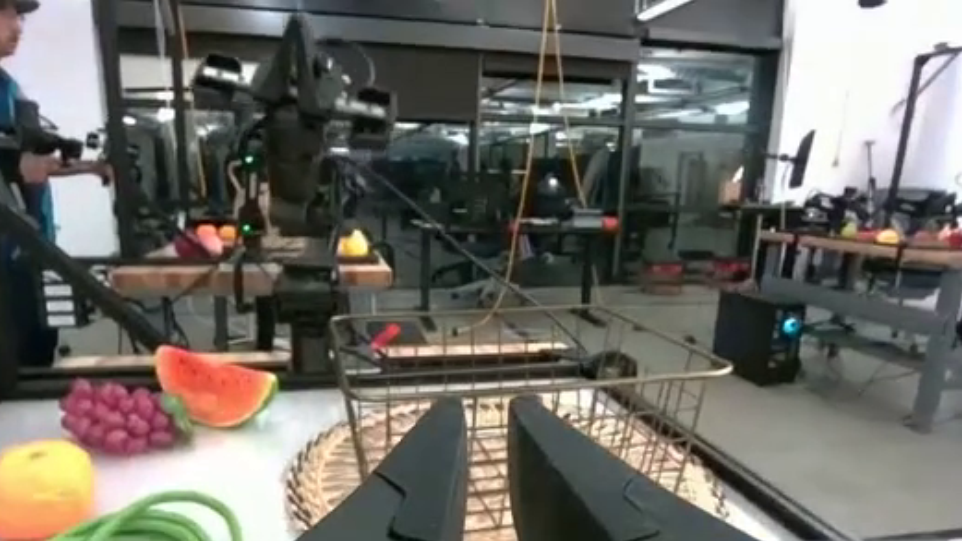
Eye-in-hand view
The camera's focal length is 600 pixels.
Question: I'm trying to tell which is farther from the camera, the watermelon slice at column 226, row 392 or the basket at column 516, row 351. Reply in plain English.
Answer: It's the basket.

Question: Does a 31 mm opening suffice to grasp the watermelon slice at column 226, row 392 across its width?
Answer: No.

